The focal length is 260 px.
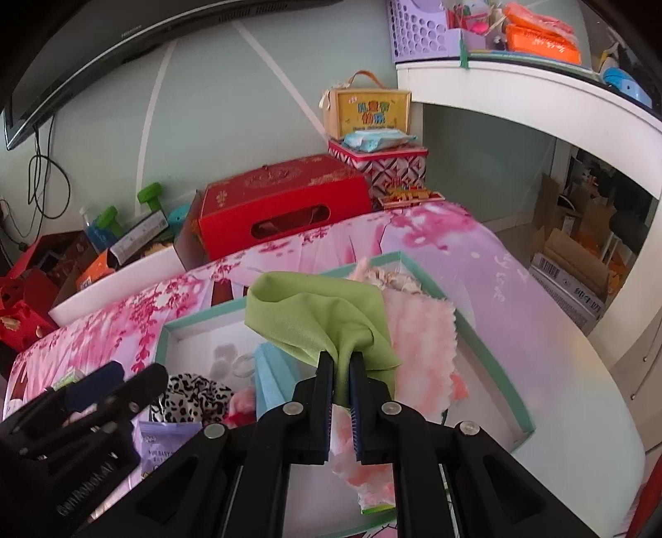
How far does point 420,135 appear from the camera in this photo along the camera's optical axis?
581mm

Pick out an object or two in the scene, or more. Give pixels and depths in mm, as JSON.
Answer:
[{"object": "green cloth", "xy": [319, 323], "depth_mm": 127}]

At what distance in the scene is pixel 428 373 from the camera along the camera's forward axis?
125 mm

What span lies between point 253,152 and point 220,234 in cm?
30.7

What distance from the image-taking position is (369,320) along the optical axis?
13.6 cm

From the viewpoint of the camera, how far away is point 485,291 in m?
0.262

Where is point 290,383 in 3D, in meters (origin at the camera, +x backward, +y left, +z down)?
(-0.166, 0.031, 0.063)

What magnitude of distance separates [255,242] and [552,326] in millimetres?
481

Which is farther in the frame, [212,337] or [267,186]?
[267,186]

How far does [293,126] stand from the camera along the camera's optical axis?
0.568 metres

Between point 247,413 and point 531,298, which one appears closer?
point 247,413

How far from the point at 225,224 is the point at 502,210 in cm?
126.6

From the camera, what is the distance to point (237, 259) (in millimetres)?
364

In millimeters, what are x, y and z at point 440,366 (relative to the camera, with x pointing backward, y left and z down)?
(-127, -57, 41)

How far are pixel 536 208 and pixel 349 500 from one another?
168.8cm

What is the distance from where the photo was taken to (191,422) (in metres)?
0.146

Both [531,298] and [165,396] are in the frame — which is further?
[531,298]

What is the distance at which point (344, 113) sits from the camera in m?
0.494
